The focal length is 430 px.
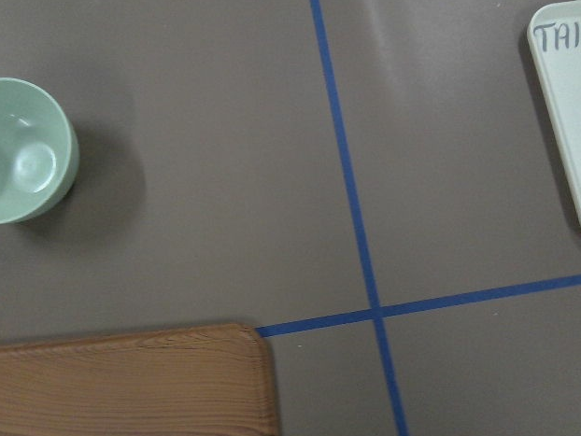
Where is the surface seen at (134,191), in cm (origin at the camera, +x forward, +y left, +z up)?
(44.4, 15.9, 2.7)

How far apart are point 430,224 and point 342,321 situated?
12.6 centimetres

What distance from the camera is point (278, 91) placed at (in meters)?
0.450

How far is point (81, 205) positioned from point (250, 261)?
0.184m

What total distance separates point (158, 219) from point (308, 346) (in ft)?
0.639

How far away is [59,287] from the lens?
437 mm

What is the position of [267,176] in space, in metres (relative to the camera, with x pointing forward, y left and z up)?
(0.438, 0.023, 0.041)

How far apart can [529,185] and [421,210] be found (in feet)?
0.347

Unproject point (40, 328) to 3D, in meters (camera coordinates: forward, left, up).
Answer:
(0.433, 0.250, -0.110)

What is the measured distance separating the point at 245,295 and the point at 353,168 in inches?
6.49

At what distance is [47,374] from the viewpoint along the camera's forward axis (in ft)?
1.361

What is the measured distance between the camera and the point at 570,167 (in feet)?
1.362

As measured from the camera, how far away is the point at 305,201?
43.2 centimetres

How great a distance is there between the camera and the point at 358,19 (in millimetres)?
455

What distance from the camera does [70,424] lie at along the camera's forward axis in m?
0.405

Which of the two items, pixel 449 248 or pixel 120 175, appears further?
pixel 120 175

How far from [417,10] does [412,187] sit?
0.611ft

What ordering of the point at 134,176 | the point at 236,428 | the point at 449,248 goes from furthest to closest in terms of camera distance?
the point at 134,176, the point at 449,248, the point at 236,428

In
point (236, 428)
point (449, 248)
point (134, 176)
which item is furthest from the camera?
point (134, 176)

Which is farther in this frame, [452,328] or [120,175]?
[120,175]

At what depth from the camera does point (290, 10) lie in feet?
1.513

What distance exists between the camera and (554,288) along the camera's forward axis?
40.6cm
